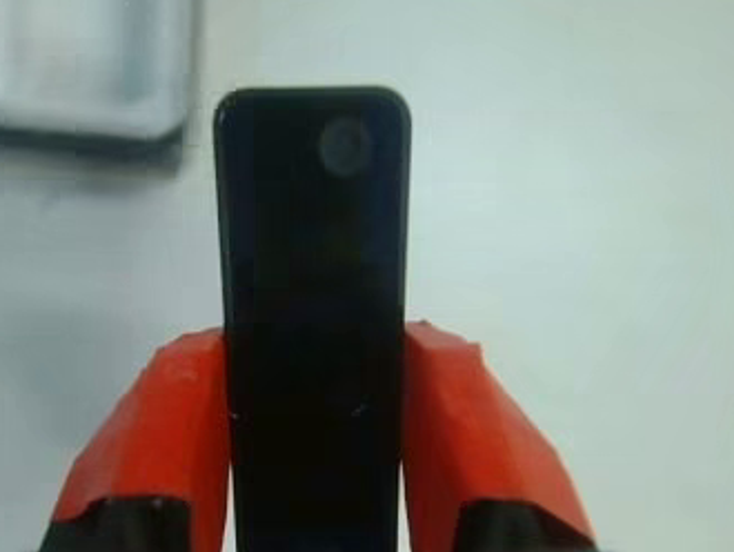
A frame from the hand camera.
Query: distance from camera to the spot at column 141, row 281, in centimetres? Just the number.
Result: 16.5
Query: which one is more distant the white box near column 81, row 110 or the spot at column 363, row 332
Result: white box near column 81, row 110
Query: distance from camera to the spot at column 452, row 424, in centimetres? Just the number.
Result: 8.7
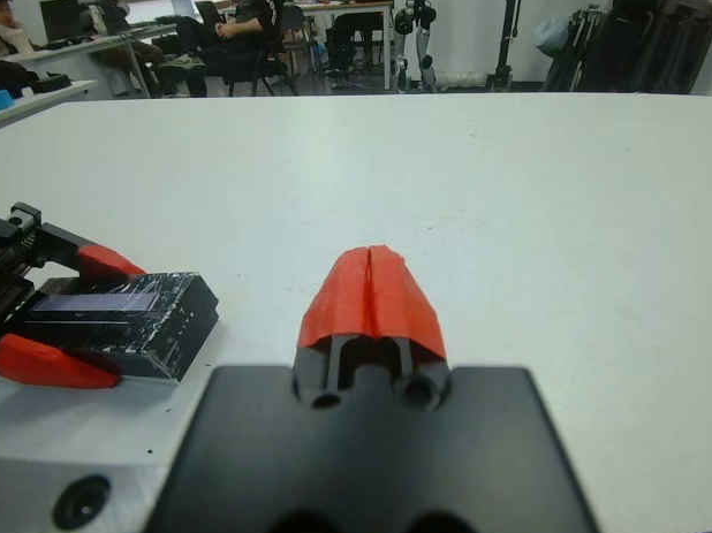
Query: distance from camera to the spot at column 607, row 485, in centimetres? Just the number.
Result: 12.4
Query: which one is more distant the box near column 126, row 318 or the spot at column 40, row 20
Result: spot at column 40, row 20
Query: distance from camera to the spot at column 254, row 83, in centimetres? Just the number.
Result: 249.2
